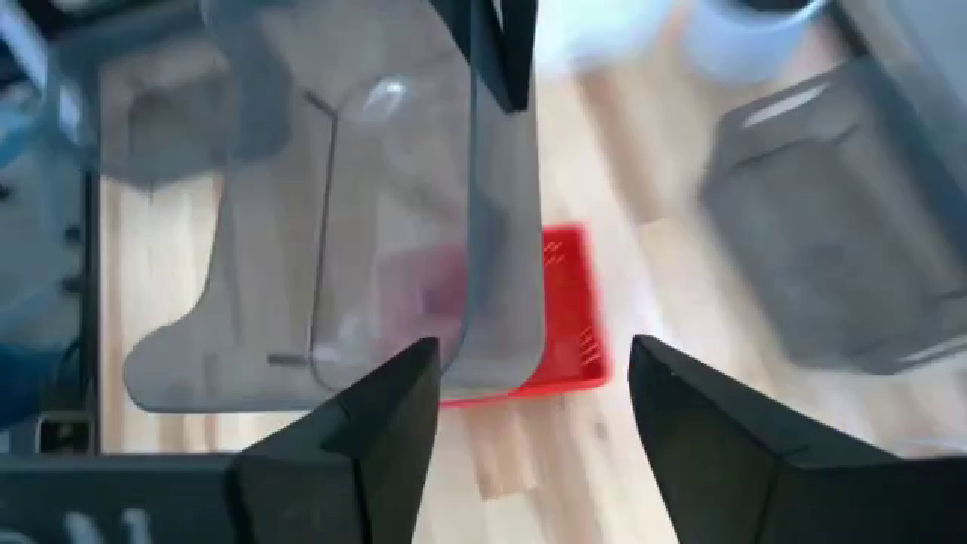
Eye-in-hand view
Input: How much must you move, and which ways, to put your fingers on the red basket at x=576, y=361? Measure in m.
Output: Should be 0.058 m right, 0.143 m down and 0.240 m forward.
